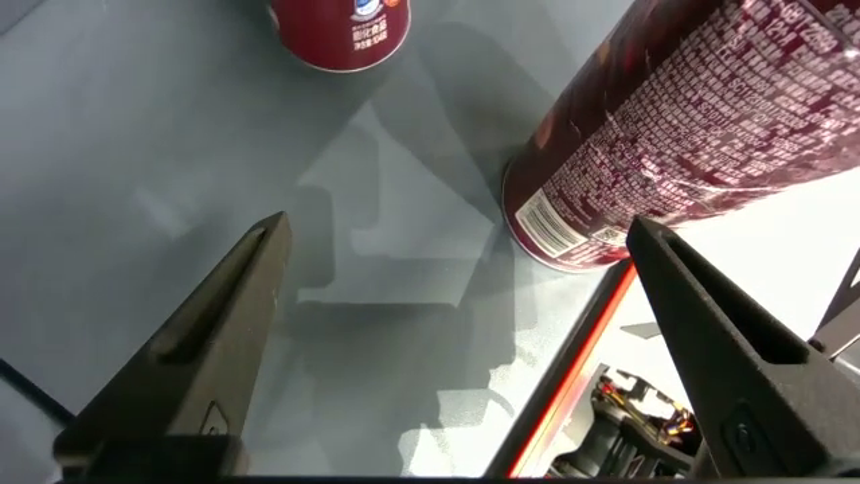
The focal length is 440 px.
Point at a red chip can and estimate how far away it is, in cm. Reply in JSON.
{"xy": [341, 34], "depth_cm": 18.1}
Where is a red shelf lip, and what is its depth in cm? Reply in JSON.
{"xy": [569, 391], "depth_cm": 18.9}
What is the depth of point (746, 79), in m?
0.084
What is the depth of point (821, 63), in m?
0.075
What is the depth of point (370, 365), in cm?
18.3
